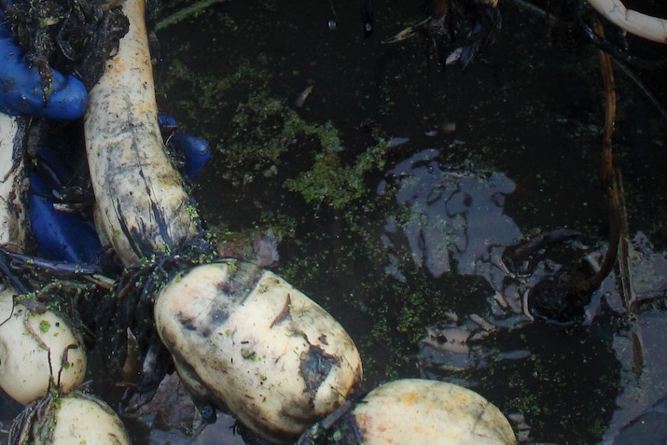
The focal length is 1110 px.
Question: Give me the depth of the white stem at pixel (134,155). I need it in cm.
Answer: 72.1 centimetres

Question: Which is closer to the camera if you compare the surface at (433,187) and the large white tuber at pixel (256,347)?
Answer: The large white tuber at pixel (256,347)

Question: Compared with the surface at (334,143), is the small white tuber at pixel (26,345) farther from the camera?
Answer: No

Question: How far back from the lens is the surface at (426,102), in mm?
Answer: 1007 millimetres

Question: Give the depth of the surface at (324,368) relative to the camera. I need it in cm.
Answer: 61.5 centimetres

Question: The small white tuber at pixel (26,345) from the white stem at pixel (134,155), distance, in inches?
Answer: 5.7 inches

